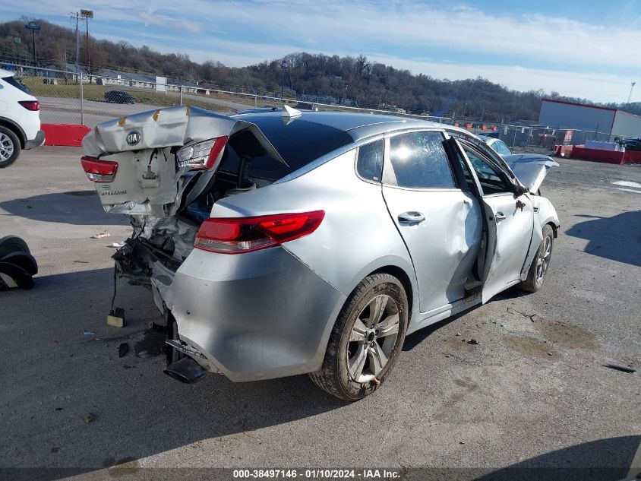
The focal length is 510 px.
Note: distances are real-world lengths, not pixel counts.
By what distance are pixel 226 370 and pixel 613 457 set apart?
7.59ft

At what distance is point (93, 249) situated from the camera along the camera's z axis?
6072 millimetres

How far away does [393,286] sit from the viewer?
3.36m

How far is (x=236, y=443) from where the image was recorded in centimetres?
291

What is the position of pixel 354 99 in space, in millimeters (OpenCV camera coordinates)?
(2415, -10096, 36689)

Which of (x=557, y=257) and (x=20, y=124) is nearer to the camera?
(x=557, y=257)

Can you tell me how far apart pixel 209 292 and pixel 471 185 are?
2.59 metres

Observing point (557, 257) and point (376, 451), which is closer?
point (376, 451)

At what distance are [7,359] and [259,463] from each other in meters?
2.03

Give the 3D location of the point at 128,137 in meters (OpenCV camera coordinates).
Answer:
(-1.20, -0.64, 3.20)

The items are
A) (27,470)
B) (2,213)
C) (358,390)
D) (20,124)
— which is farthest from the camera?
(20,124)

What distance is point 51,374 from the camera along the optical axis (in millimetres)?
3411

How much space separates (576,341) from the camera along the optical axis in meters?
4.59

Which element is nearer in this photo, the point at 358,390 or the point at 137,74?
the point at 358,390

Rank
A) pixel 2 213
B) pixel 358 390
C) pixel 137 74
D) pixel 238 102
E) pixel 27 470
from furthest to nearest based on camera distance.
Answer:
pixel 137 74 → pixel 238 102 → pixel 2 213 → pixel 358 390 → pixel 27 470

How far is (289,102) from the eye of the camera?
66.9ft

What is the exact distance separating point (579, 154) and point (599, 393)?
99.1ft

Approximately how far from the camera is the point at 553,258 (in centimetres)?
730

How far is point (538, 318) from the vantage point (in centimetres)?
506

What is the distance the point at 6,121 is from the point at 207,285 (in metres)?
10.3

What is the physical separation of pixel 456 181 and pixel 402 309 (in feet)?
4.08

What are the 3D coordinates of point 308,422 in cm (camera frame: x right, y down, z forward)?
(-7, 112, 315)

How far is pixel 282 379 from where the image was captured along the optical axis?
11.8 ft
